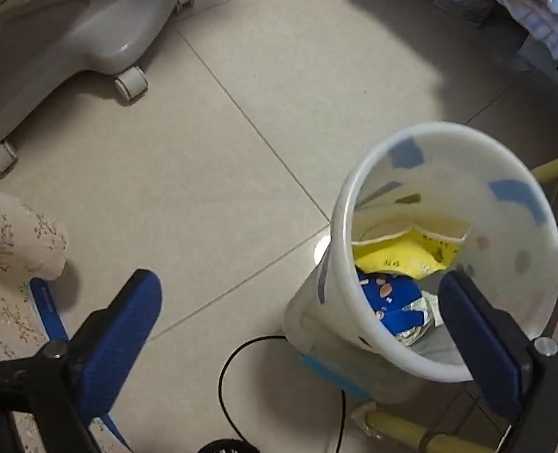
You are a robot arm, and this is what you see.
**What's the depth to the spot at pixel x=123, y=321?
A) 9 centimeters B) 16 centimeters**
A)

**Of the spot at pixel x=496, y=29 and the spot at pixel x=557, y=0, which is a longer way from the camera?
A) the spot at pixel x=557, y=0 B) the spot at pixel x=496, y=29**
B)

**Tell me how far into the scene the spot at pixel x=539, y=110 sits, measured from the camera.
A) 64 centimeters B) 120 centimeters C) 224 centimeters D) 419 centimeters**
A)

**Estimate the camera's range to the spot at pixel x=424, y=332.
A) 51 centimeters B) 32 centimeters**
B)

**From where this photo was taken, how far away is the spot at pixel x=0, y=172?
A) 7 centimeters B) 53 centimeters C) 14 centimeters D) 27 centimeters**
B)

